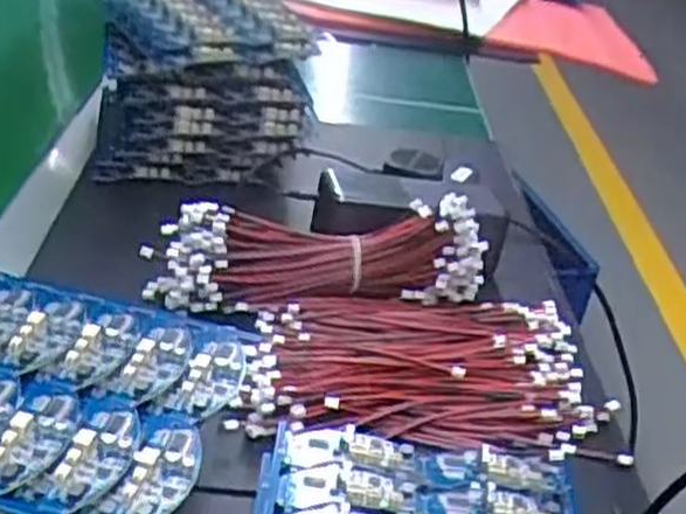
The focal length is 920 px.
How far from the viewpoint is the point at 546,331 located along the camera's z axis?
1.894 feet

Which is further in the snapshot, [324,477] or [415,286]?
[415,286]

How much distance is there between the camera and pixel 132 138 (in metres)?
0.663

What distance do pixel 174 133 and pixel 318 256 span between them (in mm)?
171

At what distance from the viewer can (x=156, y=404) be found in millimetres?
386

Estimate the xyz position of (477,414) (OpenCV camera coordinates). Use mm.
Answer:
(74, 86, 506)

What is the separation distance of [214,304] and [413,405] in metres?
0.135

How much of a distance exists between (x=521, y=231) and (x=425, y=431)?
259 millimetres

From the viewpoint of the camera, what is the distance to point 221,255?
1.779 feet

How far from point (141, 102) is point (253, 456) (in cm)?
29.4

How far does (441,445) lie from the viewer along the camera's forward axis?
1.600 ft

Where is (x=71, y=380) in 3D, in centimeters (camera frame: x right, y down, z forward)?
(-11.5, 5.2, 38.5)

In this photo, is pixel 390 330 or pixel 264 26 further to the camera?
pixel 264 26

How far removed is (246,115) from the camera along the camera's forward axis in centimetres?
67.6

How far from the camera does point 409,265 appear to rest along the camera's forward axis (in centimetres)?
56.9

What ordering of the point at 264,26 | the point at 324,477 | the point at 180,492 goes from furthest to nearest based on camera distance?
the point at 264,26, the point at 324,477, the point at 180,492

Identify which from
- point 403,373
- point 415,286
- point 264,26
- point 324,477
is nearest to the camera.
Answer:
point 324,477

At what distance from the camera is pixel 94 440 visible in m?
0.350

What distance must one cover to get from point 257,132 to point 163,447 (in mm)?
364

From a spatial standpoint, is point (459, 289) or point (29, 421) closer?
point (29, 421)

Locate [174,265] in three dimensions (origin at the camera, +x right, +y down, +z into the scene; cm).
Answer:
(-10.2, 0.5, 55.0)

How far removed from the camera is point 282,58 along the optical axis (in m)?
0.657

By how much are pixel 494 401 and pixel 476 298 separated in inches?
3.97
